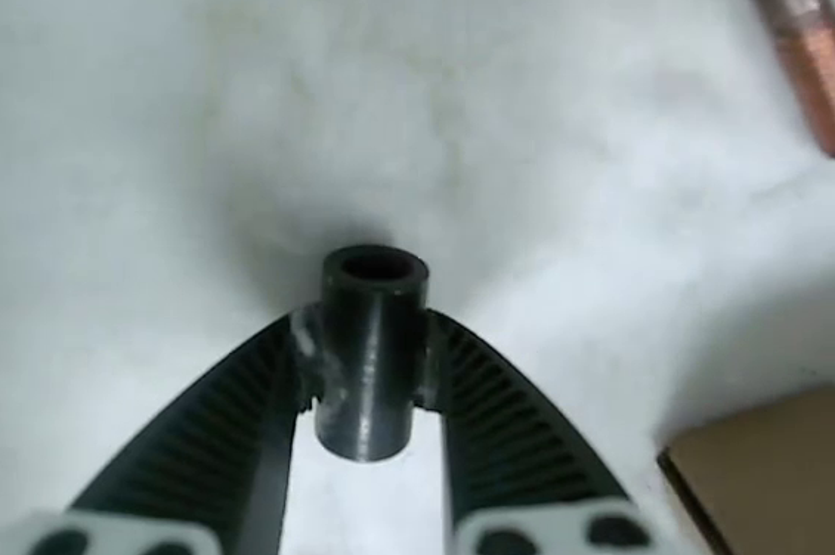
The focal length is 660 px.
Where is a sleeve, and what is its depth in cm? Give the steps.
Pixel: (371, 381)
Edge pixels: (356, 247), (369, 462)
Span in the image = sqrt((369 - 356)^2 + (462 - 247)^2) = 215 px
Real span ≈ 4.1 cm
Depth = focal length * real span / span in the image = 660 * 4.1 / 215 = 12.6 cm
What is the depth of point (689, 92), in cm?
13.1
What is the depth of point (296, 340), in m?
0.122
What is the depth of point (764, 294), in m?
0.148
